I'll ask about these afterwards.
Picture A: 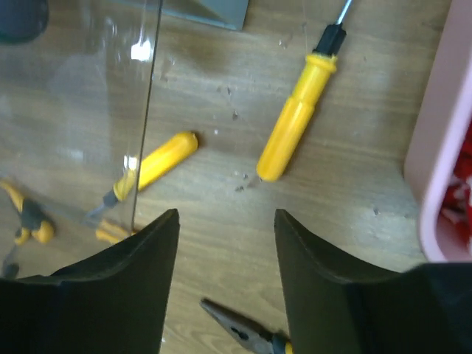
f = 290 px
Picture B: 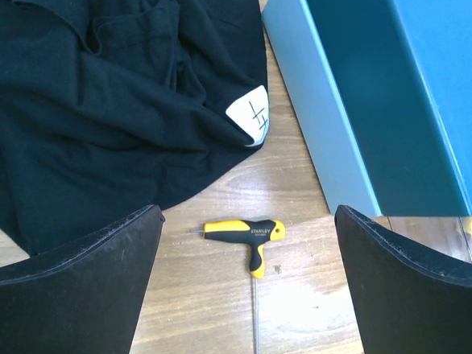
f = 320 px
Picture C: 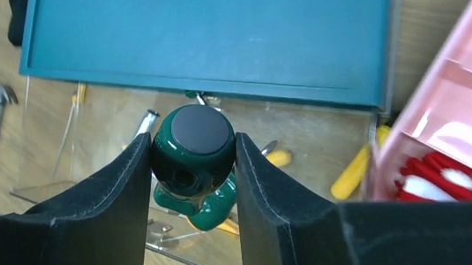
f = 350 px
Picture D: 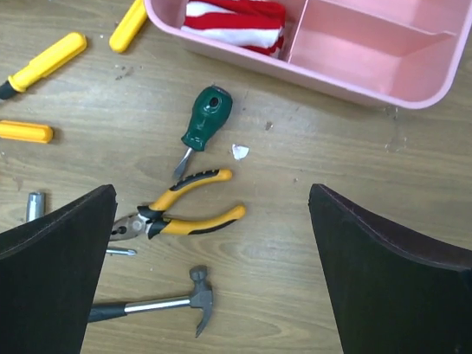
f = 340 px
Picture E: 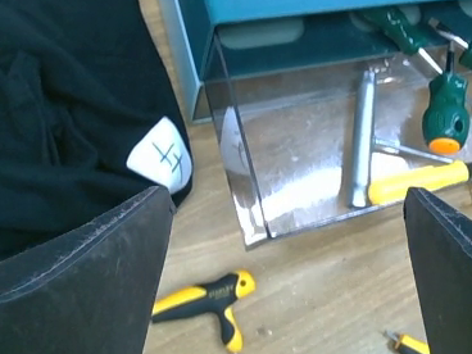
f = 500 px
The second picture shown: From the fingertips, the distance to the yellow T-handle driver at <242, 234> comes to 14.9 cm.
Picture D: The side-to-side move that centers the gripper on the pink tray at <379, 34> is 14.2 cm right.
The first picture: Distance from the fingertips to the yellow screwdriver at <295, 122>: 7.2 cm.
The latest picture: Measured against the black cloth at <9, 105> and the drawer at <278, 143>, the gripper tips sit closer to the drawer.
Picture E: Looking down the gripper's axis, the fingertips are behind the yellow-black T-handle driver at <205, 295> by 6.3 cm.
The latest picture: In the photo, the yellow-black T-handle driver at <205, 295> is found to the left of the gripper.
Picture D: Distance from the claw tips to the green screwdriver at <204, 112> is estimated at 16.1 cm.
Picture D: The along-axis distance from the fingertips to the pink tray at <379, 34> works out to 18.3 cm.
